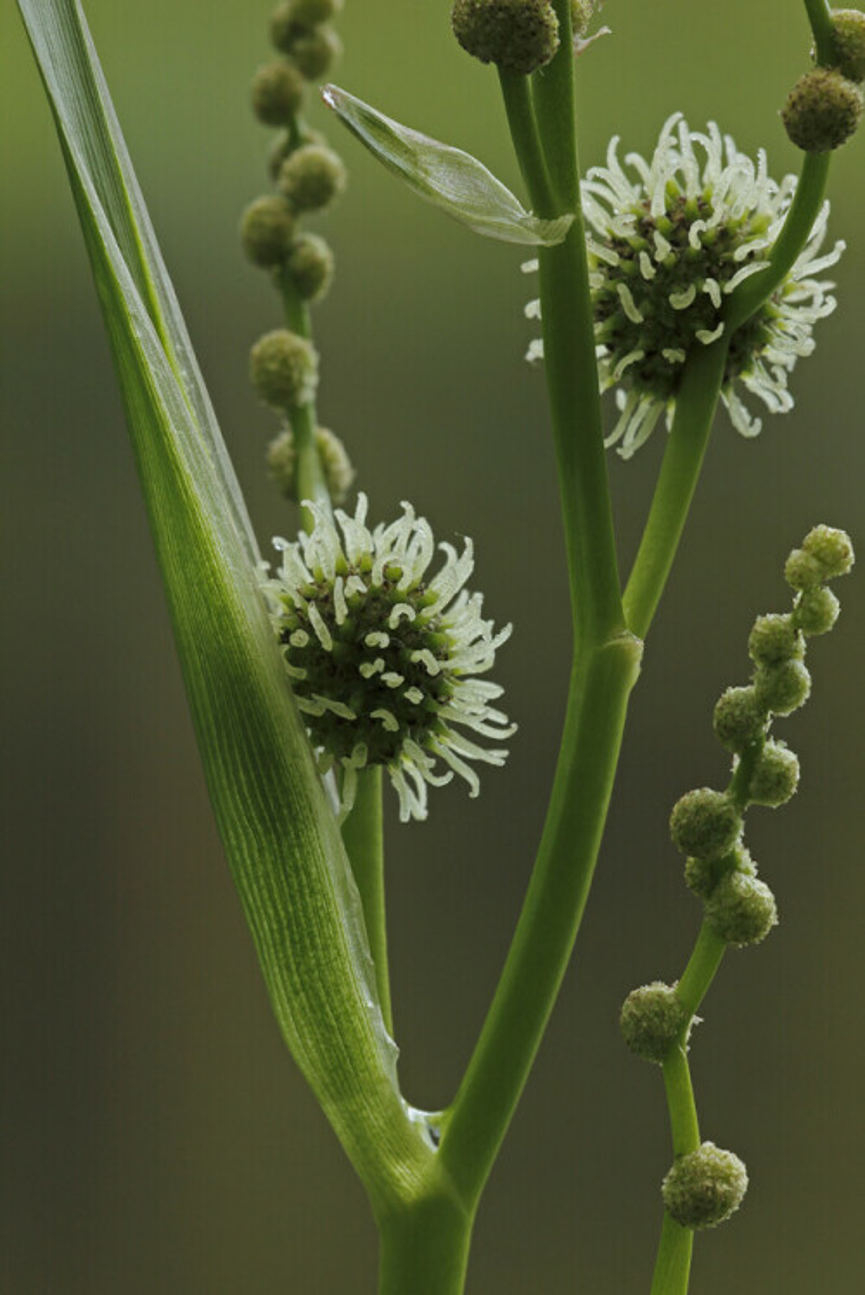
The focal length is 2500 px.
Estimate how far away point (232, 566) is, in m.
0.161
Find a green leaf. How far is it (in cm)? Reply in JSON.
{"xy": [445, 175], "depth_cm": 15.5}
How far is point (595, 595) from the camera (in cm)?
15.9
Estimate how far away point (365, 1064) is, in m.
0.159
